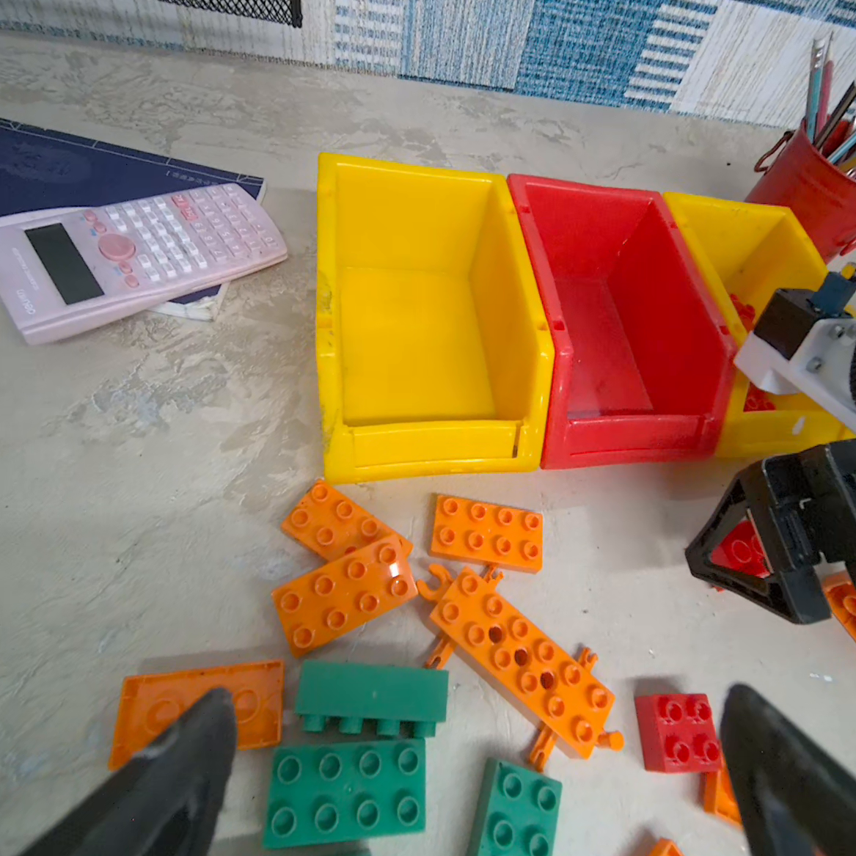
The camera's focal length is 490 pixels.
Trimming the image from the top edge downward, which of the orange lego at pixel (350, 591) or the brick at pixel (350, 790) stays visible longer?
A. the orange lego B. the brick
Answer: B
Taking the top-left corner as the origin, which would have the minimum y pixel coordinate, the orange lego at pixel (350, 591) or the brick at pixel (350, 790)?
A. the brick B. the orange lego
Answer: B
